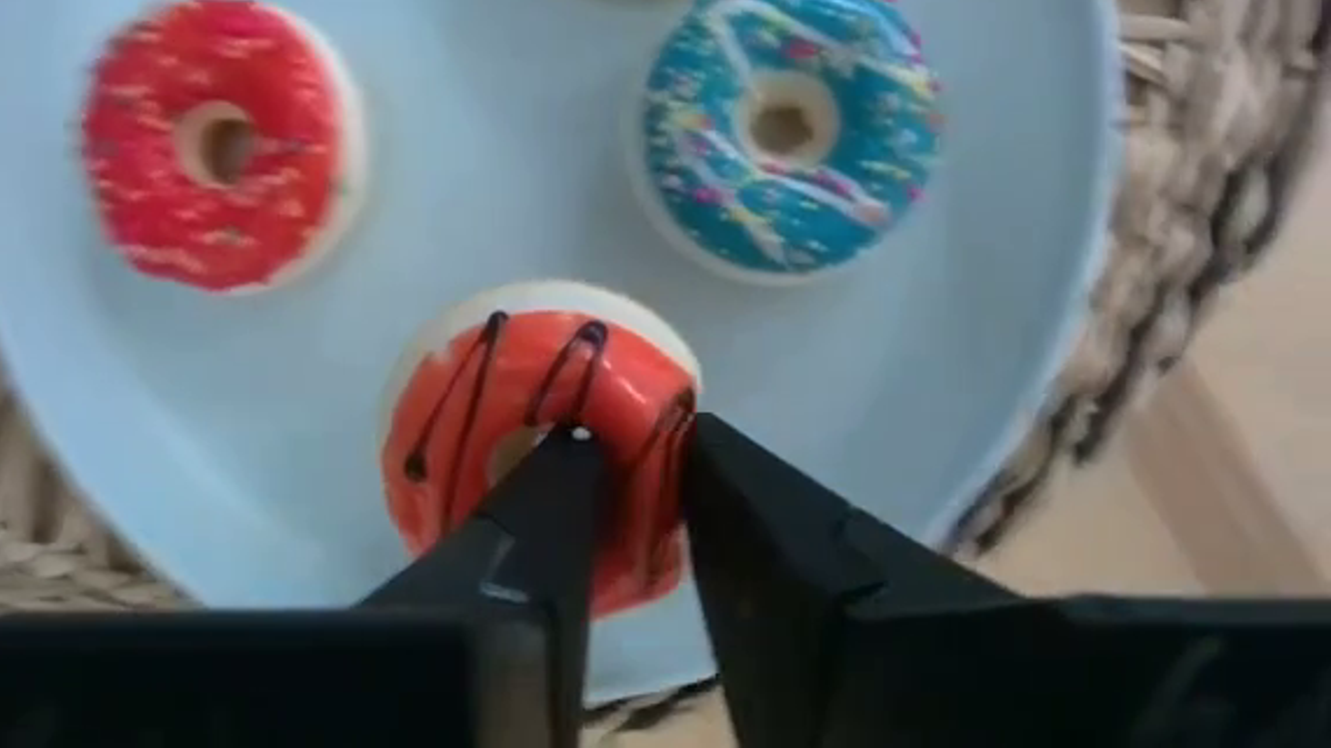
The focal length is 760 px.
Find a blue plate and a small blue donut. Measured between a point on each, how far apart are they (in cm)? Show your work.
Blue plate: at (199, 394), depth ≈ 14.2 cm
Small blue donut: at (789, 120), depth ≈ 12.1 cm
Gap across the image ≈ 11.5 cm
Depth gap = 14.2 − 12.1 = 2.1 cm
Distance = √(gap across the image² + depth gap²) = √(11.5² + 2.1²) = 11.7 cm
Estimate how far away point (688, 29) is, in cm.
11.7
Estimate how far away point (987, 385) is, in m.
0.123
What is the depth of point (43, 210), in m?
0.137
